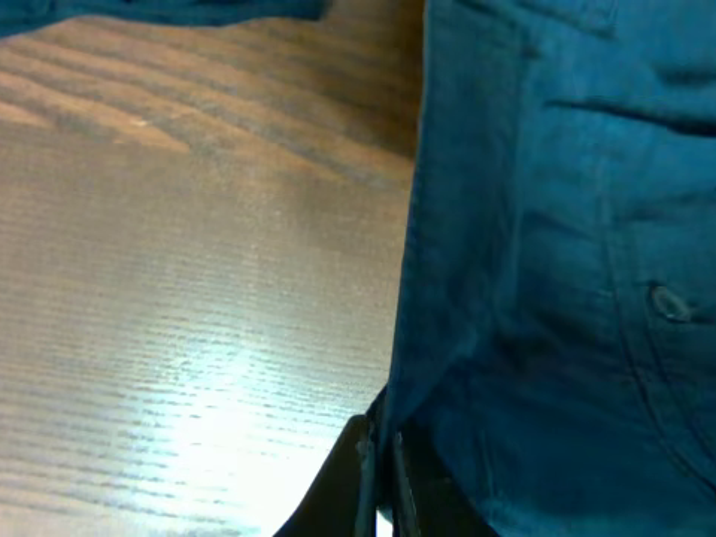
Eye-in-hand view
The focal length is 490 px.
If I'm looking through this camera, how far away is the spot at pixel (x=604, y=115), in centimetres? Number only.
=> 23.4
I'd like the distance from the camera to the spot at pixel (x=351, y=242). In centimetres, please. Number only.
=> 24.6
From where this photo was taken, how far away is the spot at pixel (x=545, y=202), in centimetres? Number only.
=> 23.8
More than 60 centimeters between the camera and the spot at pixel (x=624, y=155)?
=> No
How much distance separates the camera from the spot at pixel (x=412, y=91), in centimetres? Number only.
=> 24.4
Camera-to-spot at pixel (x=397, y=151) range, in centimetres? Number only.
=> 24.5
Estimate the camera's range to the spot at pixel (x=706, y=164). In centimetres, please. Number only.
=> 23.5
